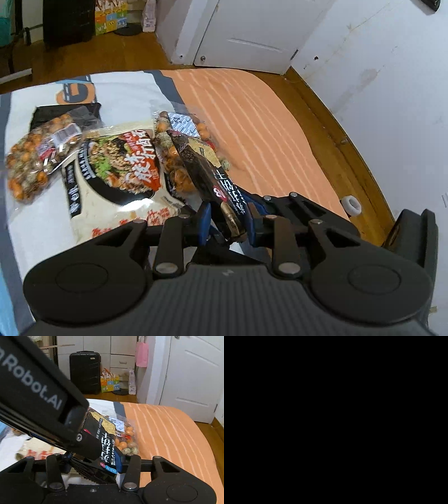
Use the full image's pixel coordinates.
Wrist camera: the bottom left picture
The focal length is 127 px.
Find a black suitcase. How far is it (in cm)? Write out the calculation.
Position in the image: (84, 371)
Edges: (69, 372), (100, 372)
Apparent size = 100 - 69 = 31 px
Actual size ≈ 36.8 cm
Depth = focal length × actual size / apparent size = 127 × 36.8 / 31 = 150.8 cm
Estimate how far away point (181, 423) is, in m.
0.316
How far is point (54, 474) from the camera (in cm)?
6.8
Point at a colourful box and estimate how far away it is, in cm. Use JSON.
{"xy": [109, 384], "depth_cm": 163.4}
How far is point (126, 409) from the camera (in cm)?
38.2
